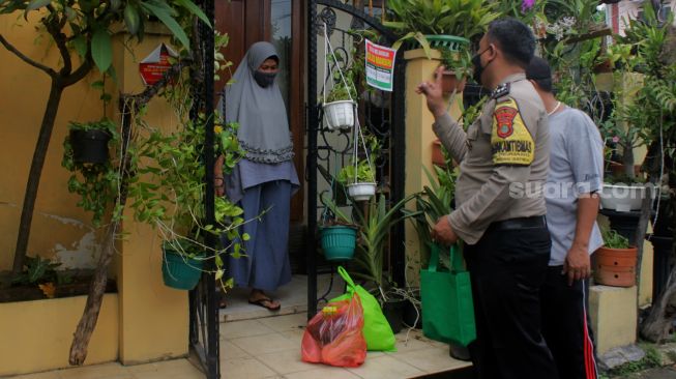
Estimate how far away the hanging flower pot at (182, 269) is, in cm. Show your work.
Edge pixels: (167, 243), (167, 286)
True size: about 23.4 cm
Size in the image = 286 - 243 = 43 px
Focal length: about 640 px
Depth = focal length * true size / size in the image = 640 * 23.4 / 43 = 348.3 cm
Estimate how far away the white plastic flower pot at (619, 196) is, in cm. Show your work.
Edge pixels: (600, 194), (644, 197)
True size: about 34.9 cm
Size in the image = sqrt((644 - 600)^2 + (197 - 194)^2) = 44 px
Depth = focal length * true size / size in the image = 640 * 34.9 / 44 = 507.6 cm
